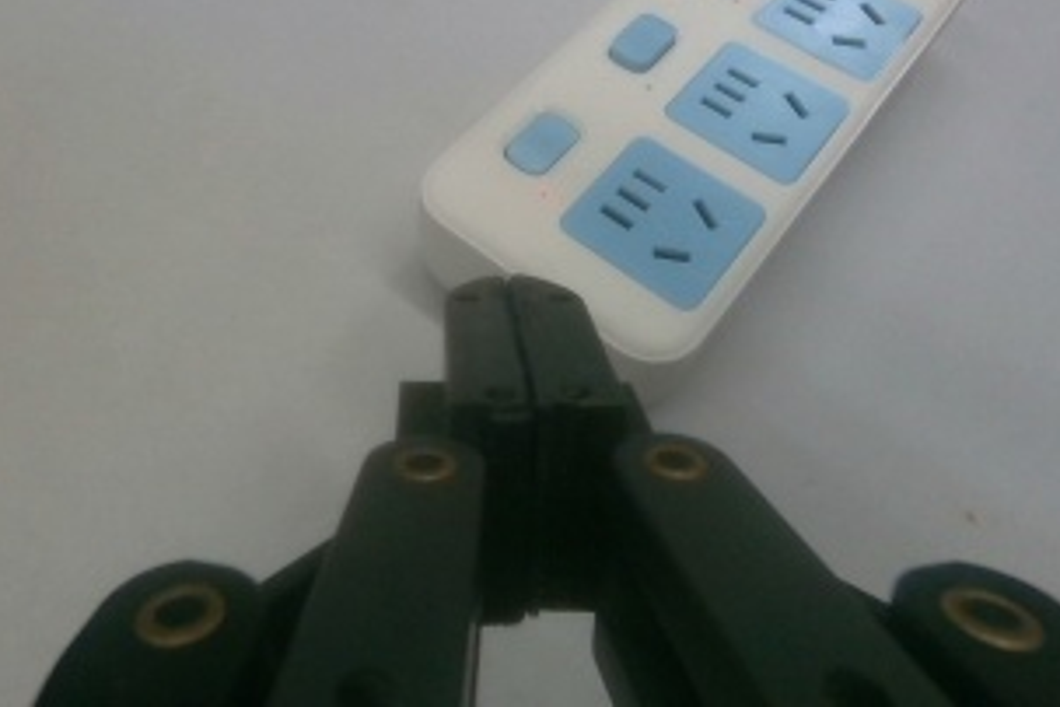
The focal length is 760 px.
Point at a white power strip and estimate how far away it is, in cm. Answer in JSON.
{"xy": [627, 183], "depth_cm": 17.0}
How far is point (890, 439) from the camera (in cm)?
17.3
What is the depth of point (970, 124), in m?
0.219
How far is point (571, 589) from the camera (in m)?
0.081
